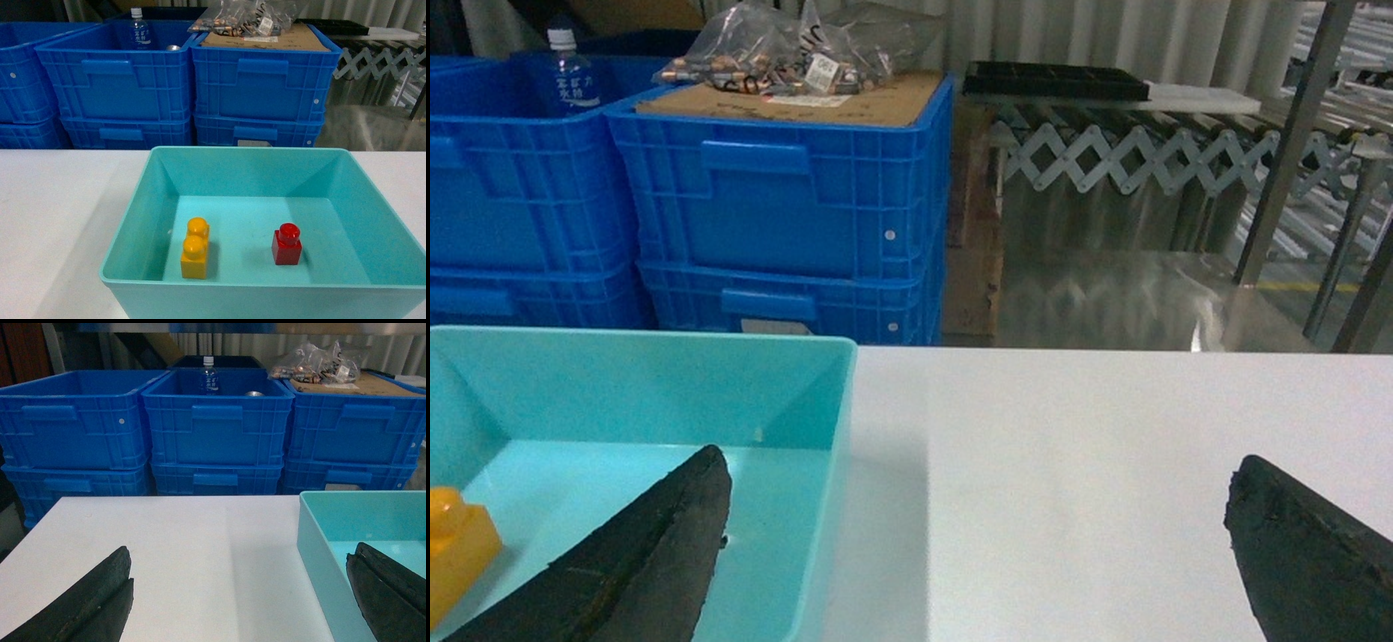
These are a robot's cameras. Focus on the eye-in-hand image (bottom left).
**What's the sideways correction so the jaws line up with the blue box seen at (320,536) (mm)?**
121 to the right

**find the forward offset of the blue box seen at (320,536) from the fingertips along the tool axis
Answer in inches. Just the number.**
7.4

